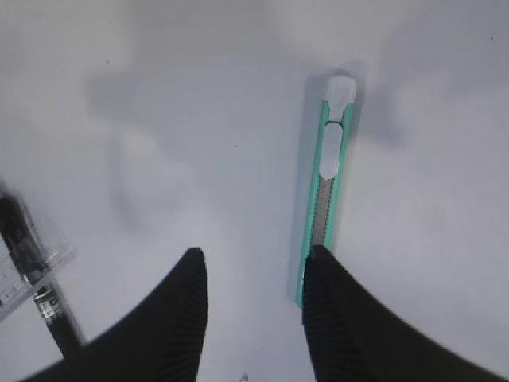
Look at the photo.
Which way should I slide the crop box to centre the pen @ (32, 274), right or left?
left
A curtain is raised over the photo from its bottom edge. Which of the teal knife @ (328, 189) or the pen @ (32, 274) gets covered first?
the pen
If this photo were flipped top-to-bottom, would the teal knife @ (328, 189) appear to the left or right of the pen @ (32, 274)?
right
